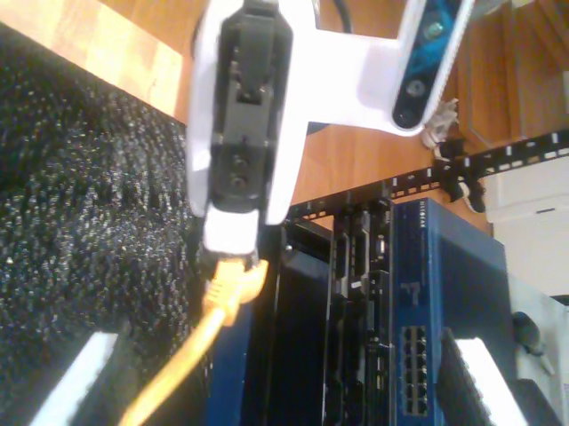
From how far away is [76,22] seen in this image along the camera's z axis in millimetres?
652

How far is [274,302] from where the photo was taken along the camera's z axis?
710 mm

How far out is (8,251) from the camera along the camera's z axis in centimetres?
47.0

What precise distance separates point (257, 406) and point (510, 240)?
2408mm

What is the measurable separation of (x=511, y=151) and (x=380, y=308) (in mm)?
208

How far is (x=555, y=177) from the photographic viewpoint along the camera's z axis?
269.2cm

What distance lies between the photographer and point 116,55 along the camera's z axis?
0.687m

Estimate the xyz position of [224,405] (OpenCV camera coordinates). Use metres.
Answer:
(-0.081, 0.238, 0.665)

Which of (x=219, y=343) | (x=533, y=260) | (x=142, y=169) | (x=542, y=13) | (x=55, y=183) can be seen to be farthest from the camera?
(x=542, y=13)

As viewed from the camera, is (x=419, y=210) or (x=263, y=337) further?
(x=263, y=337)

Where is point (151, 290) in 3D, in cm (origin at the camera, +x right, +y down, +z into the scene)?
(-14.6, 8.3, 56.7)

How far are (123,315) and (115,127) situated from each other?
0.632ft

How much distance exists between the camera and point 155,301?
56.9 centimetres

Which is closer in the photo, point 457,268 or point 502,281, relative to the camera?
point 457,268

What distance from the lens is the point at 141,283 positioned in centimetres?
56.0

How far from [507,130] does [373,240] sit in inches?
113.01

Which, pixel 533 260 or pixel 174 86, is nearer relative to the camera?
pixel 174 86

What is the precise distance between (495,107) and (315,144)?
1.483 m

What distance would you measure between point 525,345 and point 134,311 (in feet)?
1.781

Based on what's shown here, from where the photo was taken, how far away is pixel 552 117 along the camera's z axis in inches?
137.46

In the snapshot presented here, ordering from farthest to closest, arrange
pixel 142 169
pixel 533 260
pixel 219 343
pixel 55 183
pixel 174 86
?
pixel 533 260, pixel 174 86, pixel 219 343, pixel 142 169, pixel 55 183

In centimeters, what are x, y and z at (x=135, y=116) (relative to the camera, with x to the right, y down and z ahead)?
(-16.7, -10.1, 58.4)

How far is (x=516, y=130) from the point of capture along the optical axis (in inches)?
121.82
